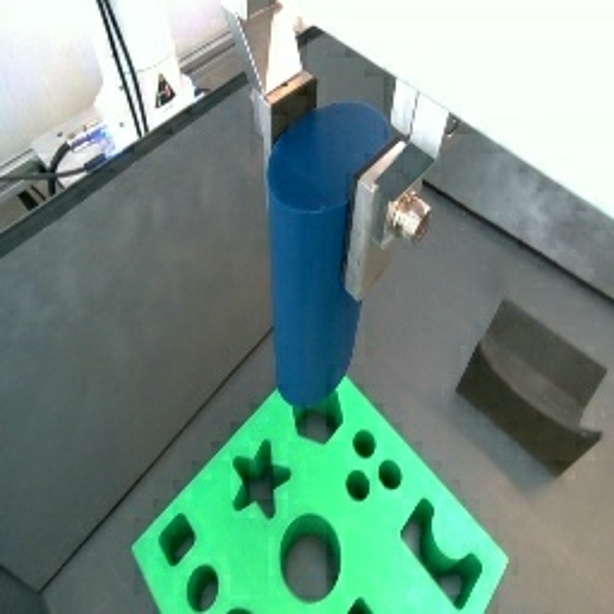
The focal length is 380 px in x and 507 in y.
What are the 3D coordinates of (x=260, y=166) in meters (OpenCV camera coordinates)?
(-0.050, -0.136, 0.476)

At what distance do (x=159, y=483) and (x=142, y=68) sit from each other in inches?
16.38

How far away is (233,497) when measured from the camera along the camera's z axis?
1.126 feet

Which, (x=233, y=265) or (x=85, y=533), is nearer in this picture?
(x=85, y=533)

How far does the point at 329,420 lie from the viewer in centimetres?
42.5

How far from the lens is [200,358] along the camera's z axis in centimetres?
43.5

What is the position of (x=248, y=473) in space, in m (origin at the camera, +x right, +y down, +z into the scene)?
(-0.053, 0.126, 0.384)

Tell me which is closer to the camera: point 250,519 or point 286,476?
point 250,519

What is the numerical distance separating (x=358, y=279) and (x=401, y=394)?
344 millimetres

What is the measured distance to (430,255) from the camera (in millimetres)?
549

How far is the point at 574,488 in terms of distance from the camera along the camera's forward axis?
38.8cm

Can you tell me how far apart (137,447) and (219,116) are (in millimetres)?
297

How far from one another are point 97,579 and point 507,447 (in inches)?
17.11

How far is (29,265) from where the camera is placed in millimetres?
344

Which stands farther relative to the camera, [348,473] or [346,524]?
[348,473]

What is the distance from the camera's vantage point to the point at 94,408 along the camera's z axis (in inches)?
14.77

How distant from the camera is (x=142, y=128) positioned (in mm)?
547

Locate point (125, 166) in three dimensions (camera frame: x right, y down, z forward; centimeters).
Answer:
(-18.3, -11.3, 39.3)

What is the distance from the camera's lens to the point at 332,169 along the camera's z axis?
0.126m

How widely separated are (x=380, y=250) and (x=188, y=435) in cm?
36.0

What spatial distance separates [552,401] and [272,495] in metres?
0.328

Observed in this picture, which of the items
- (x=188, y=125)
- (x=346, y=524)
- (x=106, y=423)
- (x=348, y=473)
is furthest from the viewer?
(x=188, y=125)

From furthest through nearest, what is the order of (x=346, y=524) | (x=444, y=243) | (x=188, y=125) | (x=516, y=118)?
(x=444, y=243) > (x=188, y=125) > (x=346, y=524) > (x=516, y=118)
